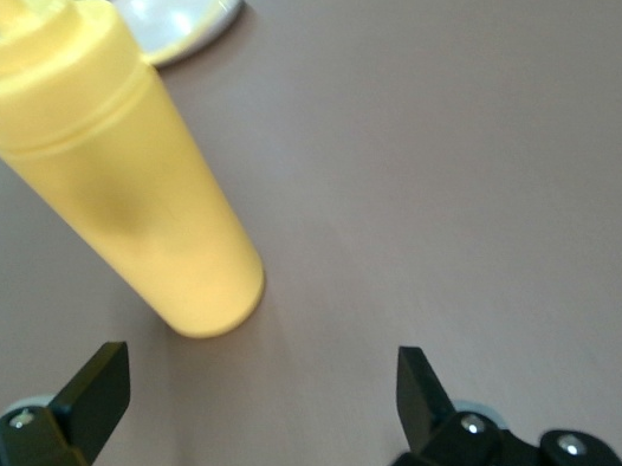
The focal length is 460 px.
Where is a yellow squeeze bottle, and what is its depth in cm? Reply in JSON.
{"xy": [51, 78], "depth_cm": 13.3}
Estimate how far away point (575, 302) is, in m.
0.208
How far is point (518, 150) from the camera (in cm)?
27.4
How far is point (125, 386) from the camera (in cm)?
14.9
